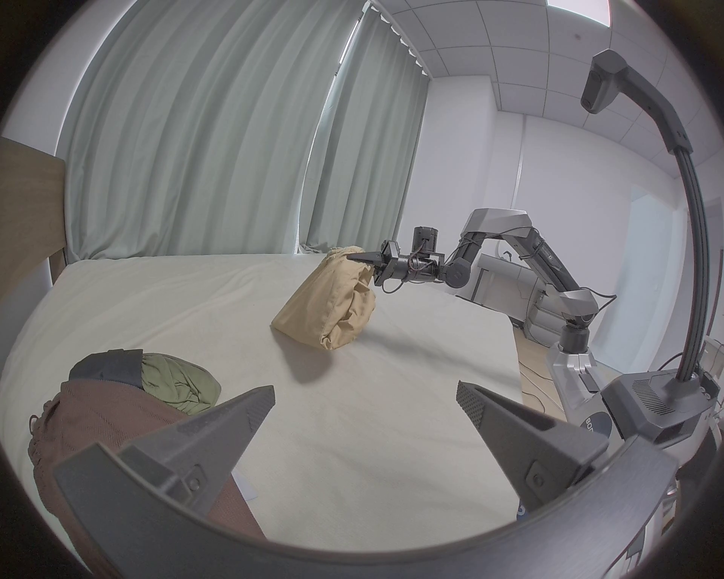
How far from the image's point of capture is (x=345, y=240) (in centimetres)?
184.6

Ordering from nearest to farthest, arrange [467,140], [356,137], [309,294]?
[309,294], [356,137], [467,140]

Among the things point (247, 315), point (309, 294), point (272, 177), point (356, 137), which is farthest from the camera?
point (356, 137)

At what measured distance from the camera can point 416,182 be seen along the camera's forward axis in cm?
210.0

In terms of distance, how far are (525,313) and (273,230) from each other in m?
3.044

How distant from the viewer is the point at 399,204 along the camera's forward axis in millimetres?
2157

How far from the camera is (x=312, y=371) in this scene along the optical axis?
1.184 feet

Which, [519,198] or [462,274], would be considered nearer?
[462,274]

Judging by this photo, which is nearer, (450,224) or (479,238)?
(479,238)

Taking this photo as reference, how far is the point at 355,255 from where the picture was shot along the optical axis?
40.5 centimetres

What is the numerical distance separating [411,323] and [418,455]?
0.463 m

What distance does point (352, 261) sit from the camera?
0.397m

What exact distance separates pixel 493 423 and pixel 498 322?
108.6cm

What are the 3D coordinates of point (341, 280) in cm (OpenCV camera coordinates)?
(-3.7, -1.7, 35.6)

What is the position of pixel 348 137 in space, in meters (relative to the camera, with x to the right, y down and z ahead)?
(-0.107, -1.201, 1.298)

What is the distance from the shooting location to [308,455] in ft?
0.677

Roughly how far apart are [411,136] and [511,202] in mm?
1566

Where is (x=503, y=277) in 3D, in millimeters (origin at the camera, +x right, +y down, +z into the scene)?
(1865, -163, 2228)

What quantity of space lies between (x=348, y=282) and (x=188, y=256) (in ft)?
3.356

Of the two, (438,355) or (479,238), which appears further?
(438,355)

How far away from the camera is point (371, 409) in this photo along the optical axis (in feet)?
1.011

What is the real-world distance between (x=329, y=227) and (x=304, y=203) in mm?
316

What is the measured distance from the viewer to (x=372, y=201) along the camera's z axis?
1838mm
